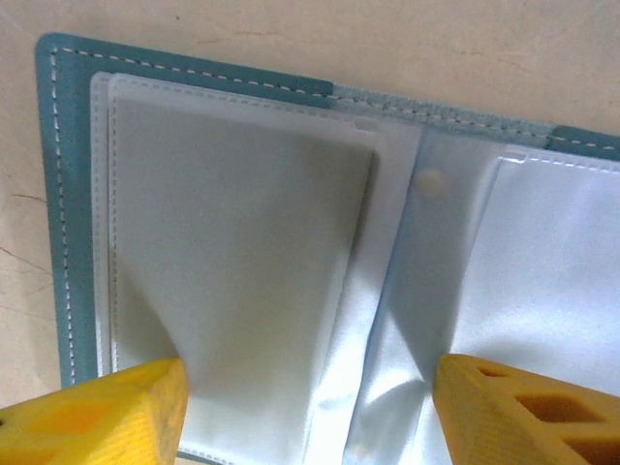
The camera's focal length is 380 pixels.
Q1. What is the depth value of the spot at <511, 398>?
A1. 0.068 meters

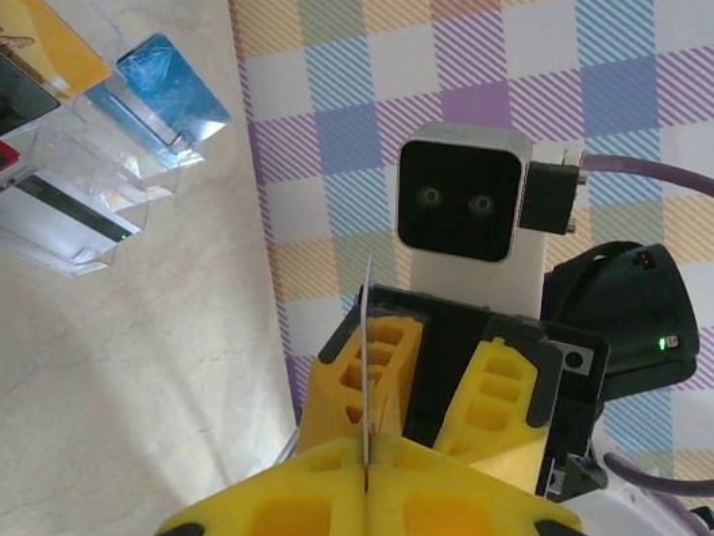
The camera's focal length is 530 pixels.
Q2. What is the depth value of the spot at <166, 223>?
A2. 0.492 meters

